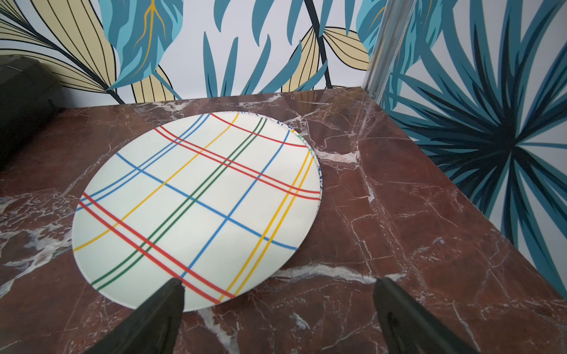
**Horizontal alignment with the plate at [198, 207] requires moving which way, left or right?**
Left.

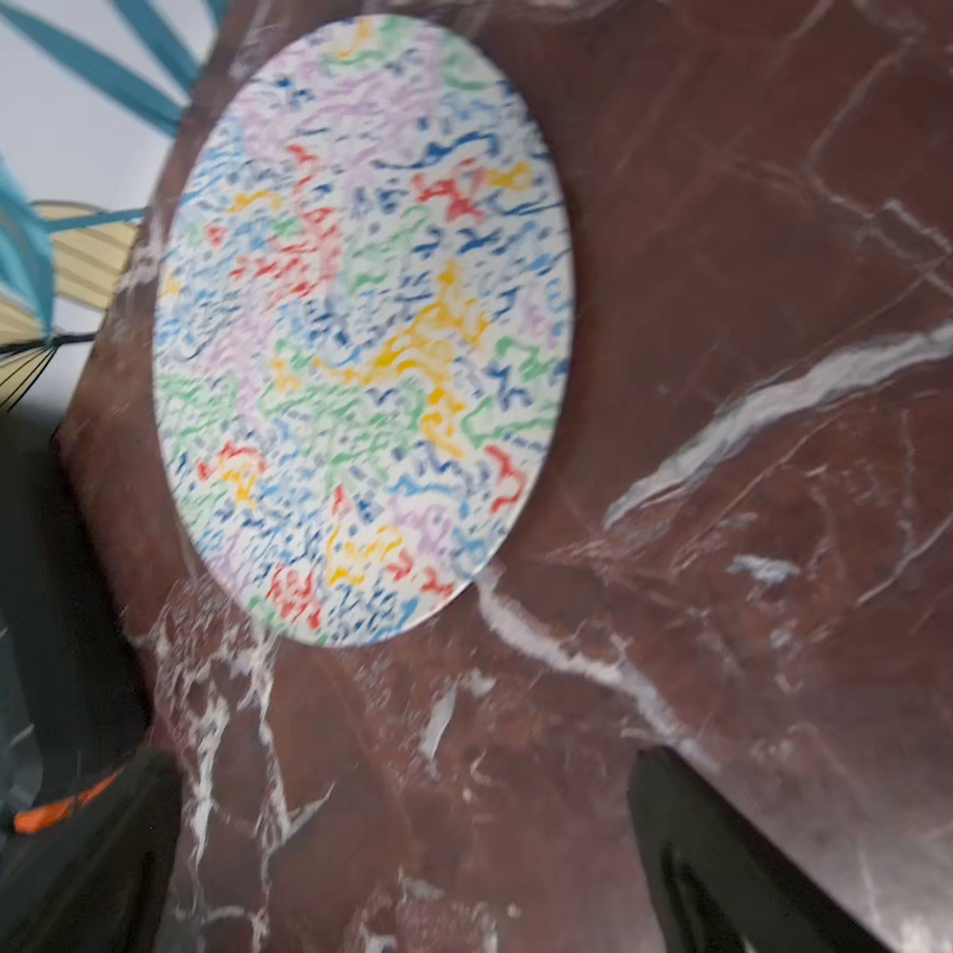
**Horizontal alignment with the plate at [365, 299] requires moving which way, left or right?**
Left.

